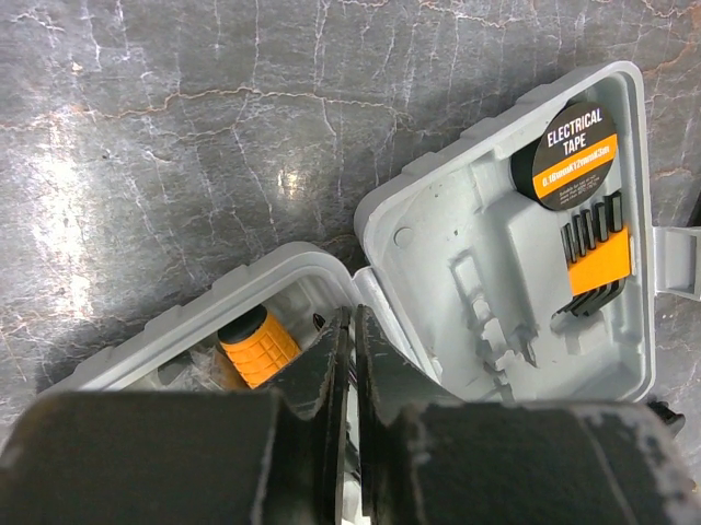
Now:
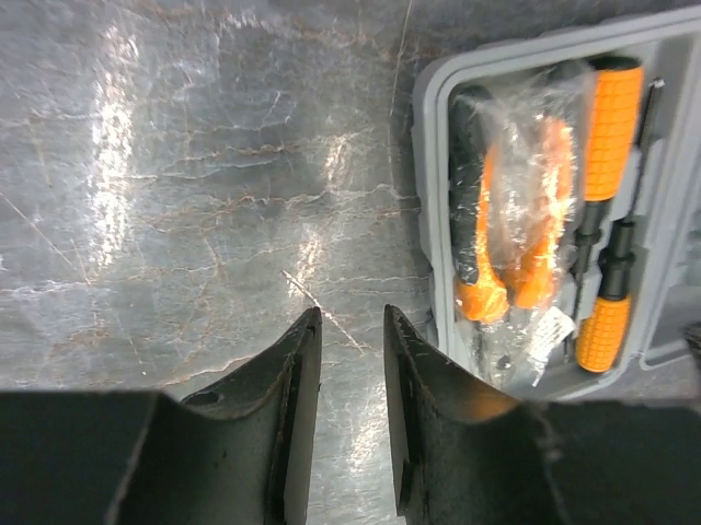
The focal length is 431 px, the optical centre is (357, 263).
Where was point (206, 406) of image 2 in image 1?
on the gripper
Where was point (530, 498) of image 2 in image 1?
on the gripper
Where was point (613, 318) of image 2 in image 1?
hidden
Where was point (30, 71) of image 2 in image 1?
out of view
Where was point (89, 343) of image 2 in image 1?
out of view
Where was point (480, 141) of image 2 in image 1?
hidden
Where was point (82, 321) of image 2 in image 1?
out of view
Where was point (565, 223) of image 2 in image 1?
hidden
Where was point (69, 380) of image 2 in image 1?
out of view
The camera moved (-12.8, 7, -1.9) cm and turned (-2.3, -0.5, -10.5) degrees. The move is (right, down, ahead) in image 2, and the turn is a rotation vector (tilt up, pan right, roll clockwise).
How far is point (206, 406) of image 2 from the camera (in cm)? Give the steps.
Same point in image 1: it moves with the camera, so can't triangulate
Depth by eye ≈ 7.0 cm
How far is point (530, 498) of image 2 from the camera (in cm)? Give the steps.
Same point in image 1: it moves with the camera, so can't triangulate
Depth by eye ≈ 3.5 cm
